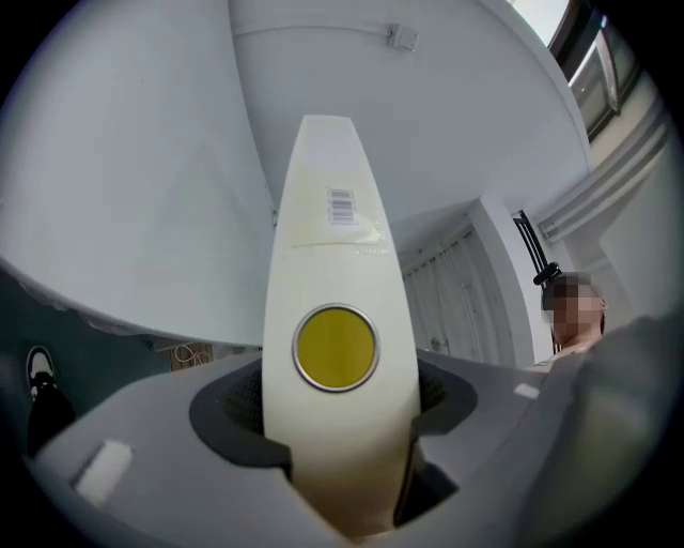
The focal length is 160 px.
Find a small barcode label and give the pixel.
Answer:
[340, 204]

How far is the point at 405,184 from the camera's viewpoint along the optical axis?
0.890 metres

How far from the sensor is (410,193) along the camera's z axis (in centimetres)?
97.6

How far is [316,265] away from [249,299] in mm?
279

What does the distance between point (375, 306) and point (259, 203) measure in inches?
21.66

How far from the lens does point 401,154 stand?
676mm

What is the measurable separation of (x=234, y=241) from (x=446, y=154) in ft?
3.460

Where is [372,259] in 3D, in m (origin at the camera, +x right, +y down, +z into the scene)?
(0.018, -0.008, 0.095)

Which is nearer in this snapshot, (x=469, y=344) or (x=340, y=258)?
(x=340, y=258)

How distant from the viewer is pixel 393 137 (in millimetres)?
581

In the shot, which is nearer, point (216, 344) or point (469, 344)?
point (216, 344)

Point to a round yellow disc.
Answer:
(336, 345)

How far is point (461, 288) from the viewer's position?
70.94 inches

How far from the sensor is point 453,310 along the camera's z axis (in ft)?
6.410

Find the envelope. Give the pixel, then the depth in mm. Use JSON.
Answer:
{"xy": [333, 245], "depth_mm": 97}

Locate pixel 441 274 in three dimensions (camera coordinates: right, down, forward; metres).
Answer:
(1.426, 0.034, 2.097)

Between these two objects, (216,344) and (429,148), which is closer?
(216,344)

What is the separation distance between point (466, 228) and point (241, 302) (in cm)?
197.8

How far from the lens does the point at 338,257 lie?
3.73 inches

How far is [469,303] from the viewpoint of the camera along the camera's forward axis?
1.699m
